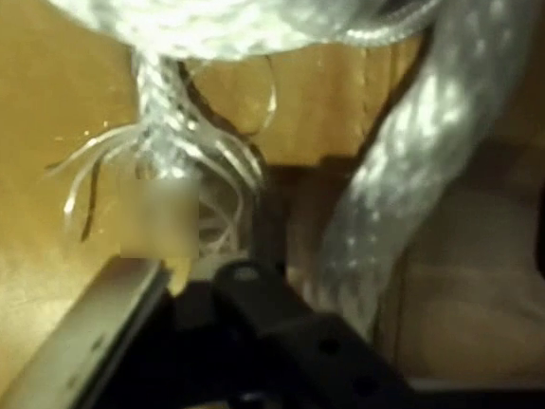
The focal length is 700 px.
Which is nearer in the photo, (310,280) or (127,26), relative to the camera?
(127,26)

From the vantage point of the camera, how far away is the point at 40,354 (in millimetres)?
103

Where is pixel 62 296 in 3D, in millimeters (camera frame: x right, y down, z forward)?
(-53, 23, 180)

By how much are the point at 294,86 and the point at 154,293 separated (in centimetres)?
5.7

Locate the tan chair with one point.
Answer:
(5, 376)

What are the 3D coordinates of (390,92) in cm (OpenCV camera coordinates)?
(2.5, -2.4, 14.8)

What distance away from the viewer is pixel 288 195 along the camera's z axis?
162 millimetres

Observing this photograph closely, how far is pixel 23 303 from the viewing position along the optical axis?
0.18 metres

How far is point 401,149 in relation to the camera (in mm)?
136

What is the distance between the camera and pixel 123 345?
10.4cm

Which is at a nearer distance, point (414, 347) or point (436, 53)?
point (436, 53)

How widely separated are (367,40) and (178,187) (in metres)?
0.06

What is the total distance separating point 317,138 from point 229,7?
0.04 meters

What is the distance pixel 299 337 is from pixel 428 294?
76 millimetres

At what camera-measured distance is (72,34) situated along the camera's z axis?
0.15 metres

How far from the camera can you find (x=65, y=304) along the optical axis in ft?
0.59

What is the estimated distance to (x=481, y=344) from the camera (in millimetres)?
170

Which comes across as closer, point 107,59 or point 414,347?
point 107,59
